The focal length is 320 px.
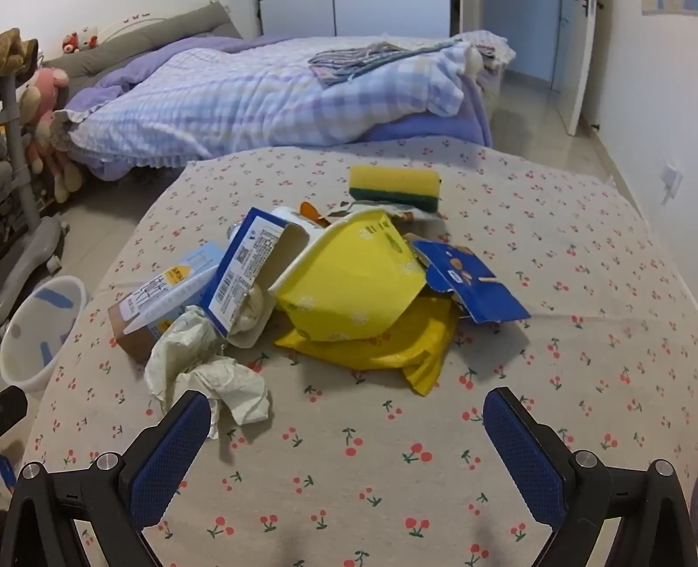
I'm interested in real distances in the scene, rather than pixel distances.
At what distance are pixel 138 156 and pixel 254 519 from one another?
0.965 m

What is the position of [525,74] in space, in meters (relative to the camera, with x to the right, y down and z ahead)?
(2.079, -2.633, 2.803)

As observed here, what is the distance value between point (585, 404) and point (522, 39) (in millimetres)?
4254

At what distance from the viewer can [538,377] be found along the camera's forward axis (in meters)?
0.209

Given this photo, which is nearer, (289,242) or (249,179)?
(289,242)

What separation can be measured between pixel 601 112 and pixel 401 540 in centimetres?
243.1

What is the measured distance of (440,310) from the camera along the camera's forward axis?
22.5cm

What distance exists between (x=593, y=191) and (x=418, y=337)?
43.7 cm

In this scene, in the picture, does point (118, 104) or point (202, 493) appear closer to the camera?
point (202, 493)

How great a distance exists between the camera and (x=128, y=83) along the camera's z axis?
0.969m

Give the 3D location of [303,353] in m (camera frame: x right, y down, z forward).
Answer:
(-0.034, 0.043, 0.231)

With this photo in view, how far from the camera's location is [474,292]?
214mm

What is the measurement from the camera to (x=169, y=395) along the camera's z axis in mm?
172

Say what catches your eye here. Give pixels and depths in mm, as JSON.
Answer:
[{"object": "yellow-green sponge", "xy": [395, 188], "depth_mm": 289}, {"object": "yellow bag", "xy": [393, 345], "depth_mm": 211}, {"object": "yellow cup", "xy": [349, 288], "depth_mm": 192}, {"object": "blue-and-white box", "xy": [249, 271], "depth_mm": 212}, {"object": "cherry-print table", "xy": [393, 480], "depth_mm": 168}, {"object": "milk carton", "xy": [162, 297], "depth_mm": 224}]

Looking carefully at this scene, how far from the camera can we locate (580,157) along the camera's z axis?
4.493 feet

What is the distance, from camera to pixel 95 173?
1.046 metres

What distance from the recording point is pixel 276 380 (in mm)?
217

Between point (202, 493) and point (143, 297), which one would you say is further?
point (143, 297)
